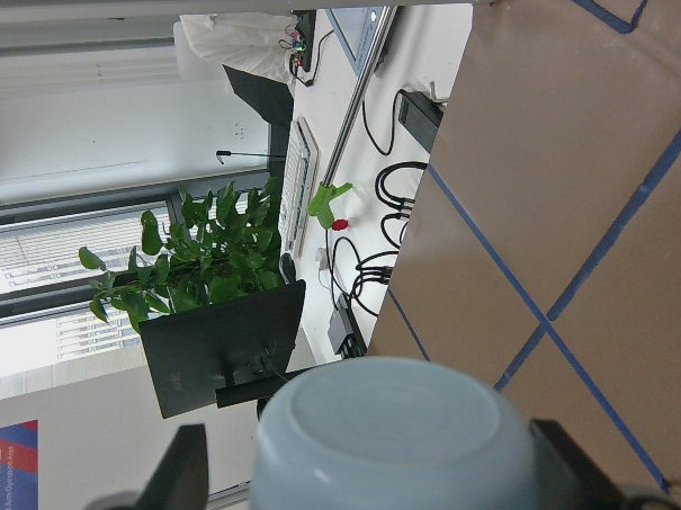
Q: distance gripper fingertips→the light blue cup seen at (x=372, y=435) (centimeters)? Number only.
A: 5.8
